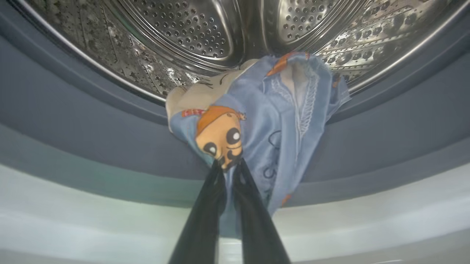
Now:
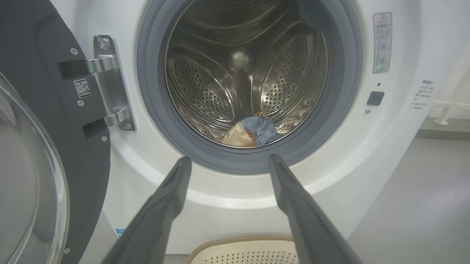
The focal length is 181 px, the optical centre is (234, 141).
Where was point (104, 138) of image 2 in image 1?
out of view
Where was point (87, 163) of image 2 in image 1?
out of view
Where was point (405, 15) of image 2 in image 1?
out of view
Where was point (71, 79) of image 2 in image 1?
out of view
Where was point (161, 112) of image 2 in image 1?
out of view
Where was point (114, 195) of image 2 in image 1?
out of view
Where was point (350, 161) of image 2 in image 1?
out of view
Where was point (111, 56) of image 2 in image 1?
out of view
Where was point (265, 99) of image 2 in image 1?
[286, 13]
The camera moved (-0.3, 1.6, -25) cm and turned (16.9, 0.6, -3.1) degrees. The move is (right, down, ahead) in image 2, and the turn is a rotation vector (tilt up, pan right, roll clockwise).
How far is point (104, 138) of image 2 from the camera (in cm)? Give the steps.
Match in image 1: out of view, so can't triangulate
Estimated depth ≈ 24.2 cm
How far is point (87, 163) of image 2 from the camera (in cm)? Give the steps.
Match in image 1: out of view, so can't triangulate
Estimated depth ≈ 22.5 cm
